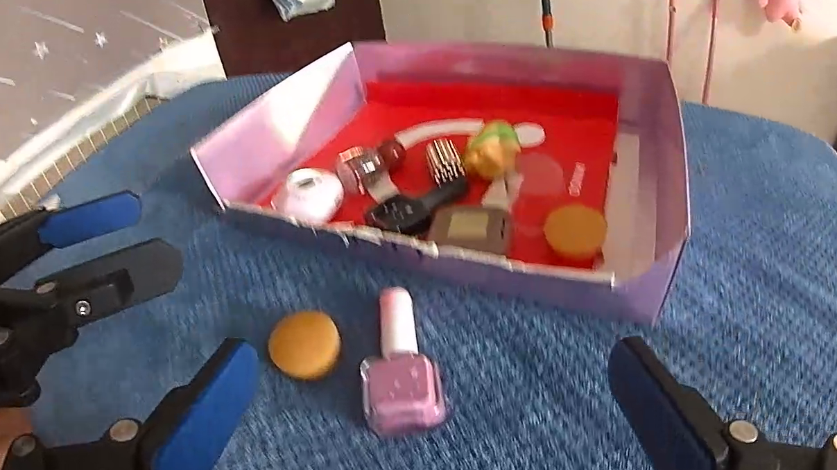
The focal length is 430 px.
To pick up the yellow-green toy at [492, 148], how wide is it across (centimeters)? 3.7 cm
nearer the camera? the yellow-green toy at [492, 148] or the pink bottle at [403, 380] the pink bottle
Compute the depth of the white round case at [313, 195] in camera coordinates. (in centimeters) 28.4 cm
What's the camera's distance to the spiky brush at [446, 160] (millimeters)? 308 mm
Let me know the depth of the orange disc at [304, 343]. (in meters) 0.203 m
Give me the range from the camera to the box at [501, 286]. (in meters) 0.220 m
